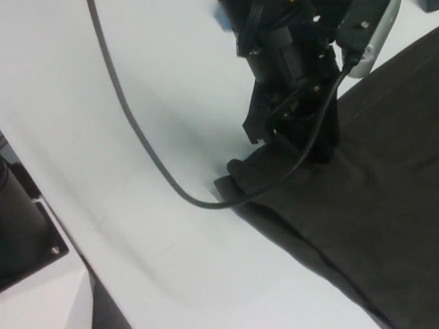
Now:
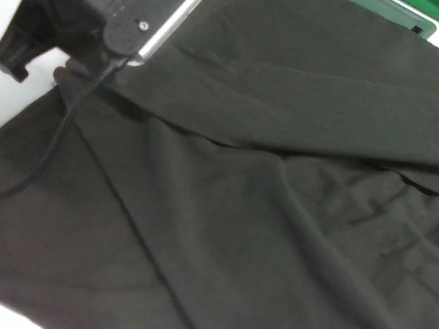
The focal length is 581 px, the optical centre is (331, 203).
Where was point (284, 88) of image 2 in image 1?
out of view
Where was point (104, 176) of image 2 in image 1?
[389, 167]
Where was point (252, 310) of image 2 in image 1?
out of view
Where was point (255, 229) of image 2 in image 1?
out of view
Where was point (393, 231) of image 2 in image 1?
out of view
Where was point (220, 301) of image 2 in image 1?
out of view
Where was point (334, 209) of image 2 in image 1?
out of view
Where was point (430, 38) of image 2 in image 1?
out of view
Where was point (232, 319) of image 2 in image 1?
out of view
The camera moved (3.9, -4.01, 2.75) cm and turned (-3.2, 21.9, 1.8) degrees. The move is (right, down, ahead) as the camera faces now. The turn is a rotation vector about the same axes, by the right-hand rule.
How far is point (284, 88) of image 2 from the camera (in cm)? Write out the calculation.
In image 1: out of view, so can't triangulate
Depth by eye ≈ 59.1 cm
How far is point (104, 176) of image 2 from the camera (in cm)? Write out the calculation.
In image 1: (389, 167)
Lens distortion: small
With the camera's turn undone = (389, 167) rotated by (3.2, -21.9, -1.8) degrees = (160, 134)
Disparity in x = 160 - 104 = 56 px
Pixels from centre = 160 - 331 = -171 px
Depth = (focal length · move right - pixels from centre · move ahead) / disparity = (581 · 3.9 - (-171) · 2.75) / 56 = (2265.9 - (-470.25)) / 56 = 2736.15 / 56 = 48.9 cm
